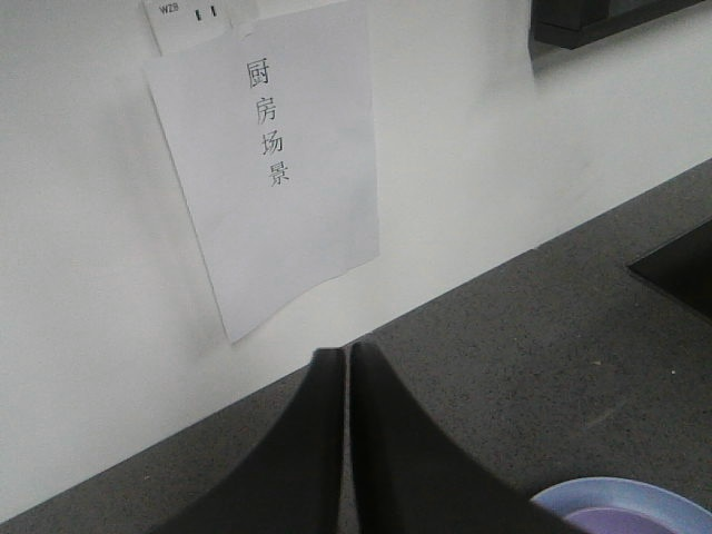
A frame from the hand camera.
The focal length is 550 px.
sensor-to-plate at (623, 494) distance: 481 millimeters
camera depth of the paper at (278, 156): 499 millimeters
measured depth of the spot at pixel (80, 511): 567 millimeters
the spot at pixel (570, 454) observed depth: 540 millimeters
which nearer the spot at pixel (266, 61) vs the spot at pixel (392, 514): The spot at pixel (392, 514)
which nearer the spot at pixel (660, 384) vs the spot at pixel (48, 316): The spot at pixel (48, 316)
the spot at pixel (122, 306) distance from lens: 510 millimeters
